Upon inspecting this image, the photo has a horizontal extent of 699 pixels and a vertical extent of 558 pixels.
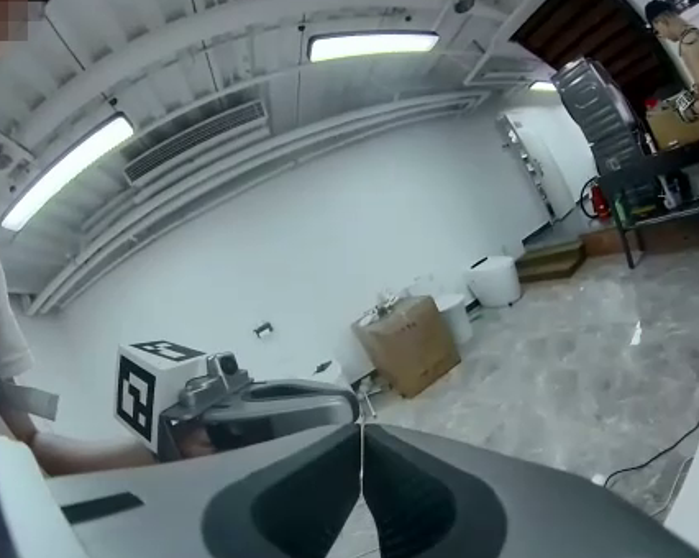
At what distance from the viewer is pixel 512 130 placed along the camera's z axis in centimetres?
338.1

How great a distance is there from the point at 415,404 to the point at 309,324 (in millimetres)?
1323

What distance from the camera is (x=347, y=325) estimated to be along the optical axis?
258.6 centimetres

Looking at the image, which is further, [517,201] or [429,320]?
[517,201]

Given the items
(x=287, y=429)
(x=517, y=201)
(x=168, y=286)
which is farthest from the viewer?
(x=517, y=201)

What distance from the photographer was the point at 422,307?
6.254ft

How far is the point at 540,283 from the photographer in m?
2.429

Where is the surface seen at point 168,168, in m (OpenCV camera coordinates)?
(-1.552, -0.970, 1.793)

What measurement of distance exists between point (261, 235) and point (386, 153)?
179.7 cm

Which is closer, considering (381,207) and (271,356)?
(271,356)

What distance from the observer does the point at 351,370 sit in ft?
8.360

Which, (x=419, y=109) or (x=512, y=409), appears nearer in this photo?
(x=512, y=409)

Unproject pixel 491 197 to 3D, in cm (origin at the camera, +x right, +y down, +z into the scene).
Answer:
(201.3, -119.5, 316.9)

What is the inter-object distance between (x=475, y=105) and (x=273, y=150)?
121.65 inches

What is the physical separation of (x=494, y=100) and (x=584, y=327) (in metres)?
4.226

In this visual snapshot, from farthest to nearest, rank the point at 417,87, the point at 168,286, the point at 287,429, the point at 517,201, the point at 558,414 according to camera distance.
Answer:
the point at 517,201, the point at 417,87, the point at 168,286, the point at 558,414, the point at 287,429

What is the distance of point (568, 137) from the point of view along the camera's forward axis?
382.4 cm

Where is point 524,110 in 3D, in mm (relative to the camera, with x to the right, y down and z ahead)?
(3186, -3212, 3553)

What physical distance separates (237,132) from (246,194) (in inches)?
29.17

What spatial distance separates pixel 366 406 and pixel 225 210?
7.937ft

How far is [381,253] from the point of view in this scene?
274.3 centimetres

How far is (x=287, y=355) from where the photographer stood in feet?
8.005

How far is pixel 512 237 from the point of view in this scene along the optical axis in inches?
125.23
